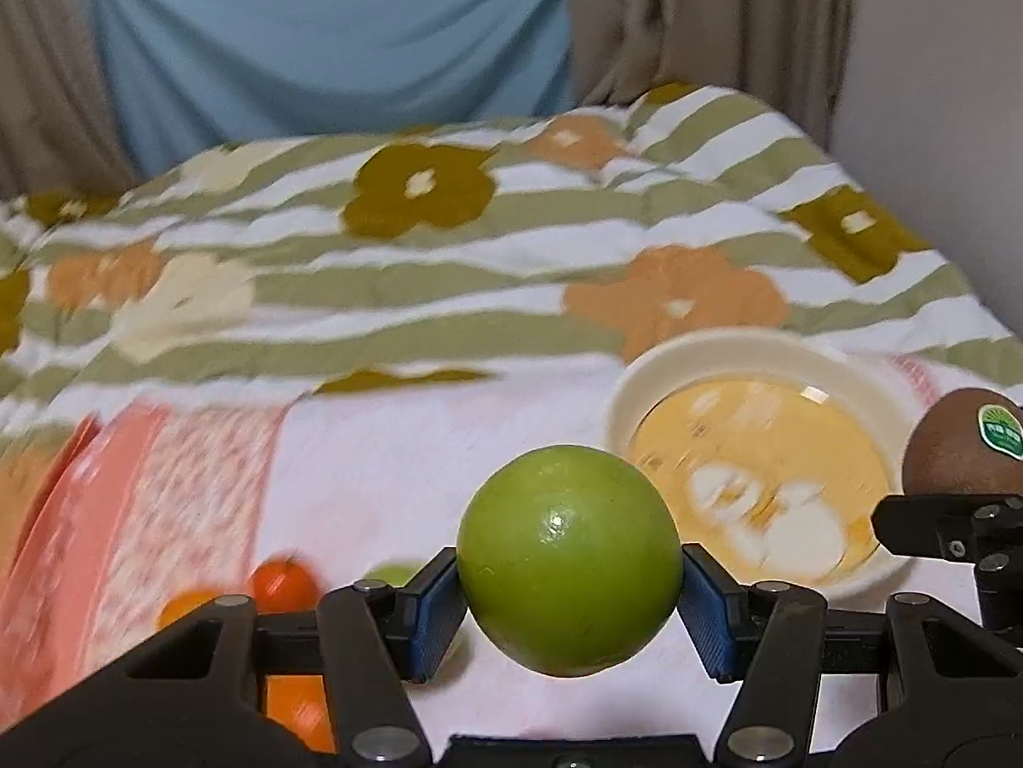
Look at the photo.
Which way should the gripper drift, right or left, to steer clear of the kiwi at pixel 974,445? Answer: left
If the image were rotated by four quarter turns, would the kiwi sit on the left or right? Answer: right
Which side of centre, right or left, is the only one the part of the plate at pixel 770,441 is absent from? Answer: left
